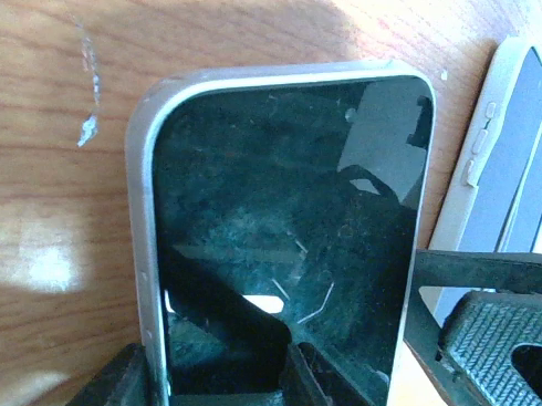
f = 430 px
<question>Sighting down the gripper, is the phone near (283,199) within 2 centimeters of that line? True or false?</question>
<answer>False.</answer>
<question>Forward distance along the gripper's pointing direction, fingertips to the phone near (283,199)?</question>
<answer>Around 0.6 centimeters.</answer>
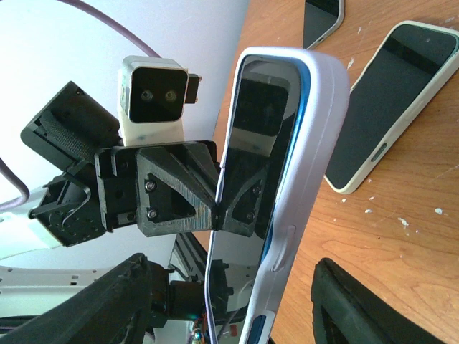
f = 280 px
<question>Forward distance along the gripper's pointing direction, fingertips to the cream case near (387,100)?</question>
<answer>Around 16.9 centimeters.</answer>
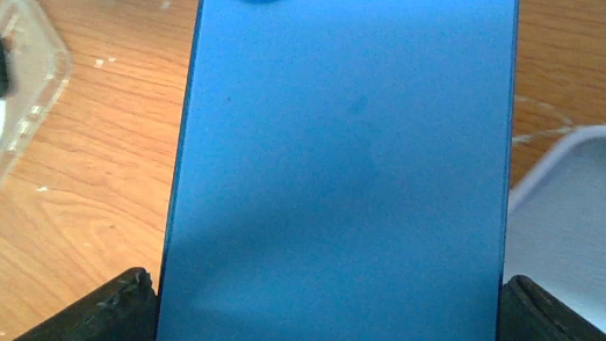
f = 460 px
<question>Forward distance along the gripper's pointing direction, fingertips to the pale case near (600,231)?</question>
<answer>Around 3.4 centimeters.</answer>
